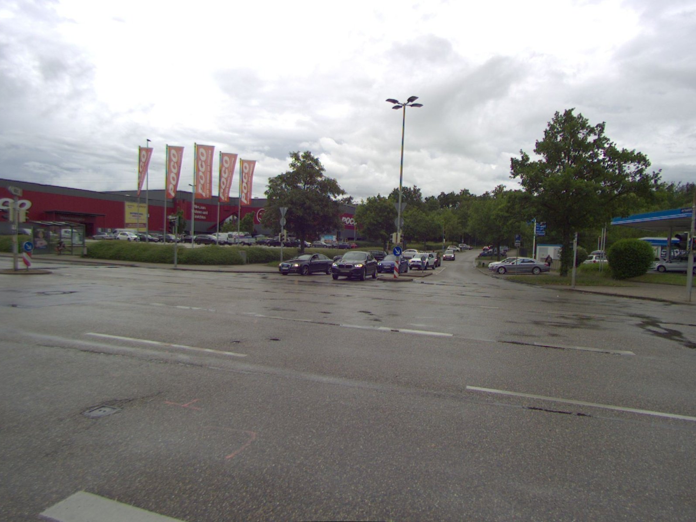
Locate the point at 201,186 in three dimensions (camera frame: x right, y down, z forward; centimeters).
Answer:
(-1167, -570, 3392)

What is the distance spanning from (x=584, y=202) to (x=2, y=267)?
1381 inches

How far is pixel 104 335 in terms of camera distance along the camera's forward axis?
630cm

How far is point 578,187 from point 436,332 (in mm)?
22815

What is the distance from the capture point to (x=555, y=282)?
2518 centimetres

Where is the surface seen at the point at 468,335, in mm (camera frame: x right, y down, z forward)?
(2136, 1272, 7598)

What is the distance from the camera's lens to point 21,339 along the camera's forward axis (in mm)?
5805

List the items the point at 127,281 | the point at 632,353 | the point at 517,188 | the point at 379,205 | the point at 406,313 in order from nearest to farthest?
1. the point at 632,353
2. the point at 406,313
3. the point at 127,281
4. the point at 517,188
5. the point at 379,205

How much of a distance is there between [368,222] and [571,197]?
32.5 m

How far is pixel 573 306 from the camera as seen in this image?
12997mm

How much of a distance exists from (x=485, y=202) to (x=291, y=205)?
29.0 metres

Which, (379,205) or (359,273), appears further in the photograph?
(379,205)

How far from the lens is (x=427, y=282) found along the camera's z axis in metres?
20.9

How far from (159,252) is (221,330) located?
2818 centimetres

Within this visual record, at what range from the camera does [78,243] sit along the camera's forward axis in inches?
1558

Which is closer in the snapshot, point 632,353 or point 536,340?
point 632,353

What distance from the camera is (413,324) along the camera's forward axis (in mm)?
8571

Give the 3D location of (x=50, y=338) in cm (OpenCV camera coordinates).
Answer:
(-421, 105, 602)

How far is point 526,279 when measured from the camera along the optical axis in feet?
96.6

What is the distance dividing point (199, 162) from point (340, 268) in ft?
55.6

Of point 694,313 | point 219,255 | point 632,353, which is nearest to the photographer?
point 632,353

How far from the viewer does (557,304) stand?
13517 mm

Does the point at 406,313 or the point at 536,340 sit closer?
the point at 536,340
